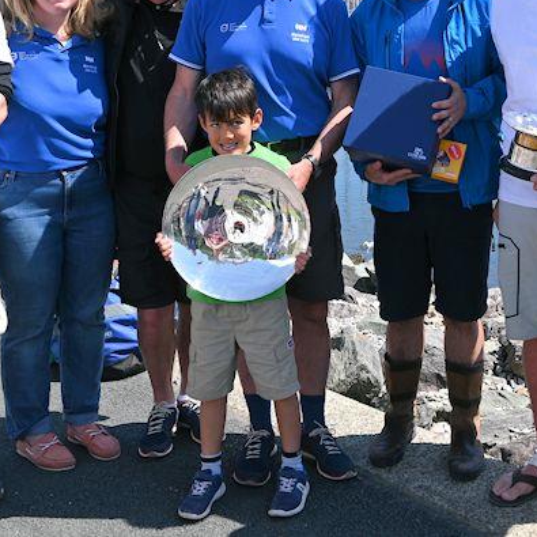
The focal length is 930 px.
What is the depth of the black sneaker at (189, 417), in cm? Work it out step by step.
Opposite edges: (189, 397), (190, 439)
True span across the view ≈ 21.6 cm
Apparent span = √((190 − 189)² + (439 − 397)²) = 42 px
Depth = focal length × true span / apparent span = 930 × 21.6 / 42 = 478.3 cm
